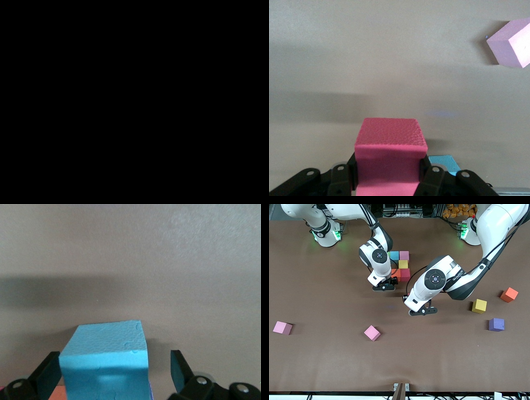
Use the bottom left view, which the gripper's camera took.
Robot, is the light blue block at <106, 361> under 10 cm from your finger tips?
Yes

